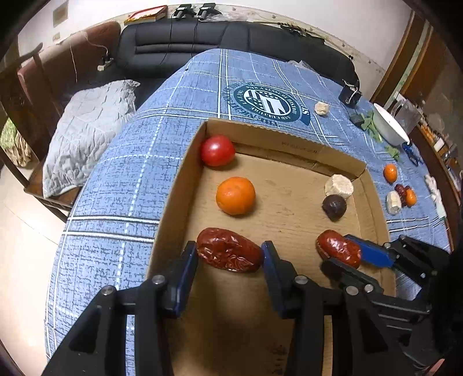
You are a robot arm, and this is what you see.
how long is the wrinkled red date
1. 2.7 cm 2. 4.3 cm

2.

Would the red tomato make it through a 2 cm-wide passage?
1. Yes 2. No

2.

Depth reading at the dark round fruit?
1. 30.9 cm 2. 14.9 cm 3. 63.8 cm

2.

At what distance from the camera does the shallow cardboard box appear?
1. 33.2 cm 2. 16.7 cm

2.

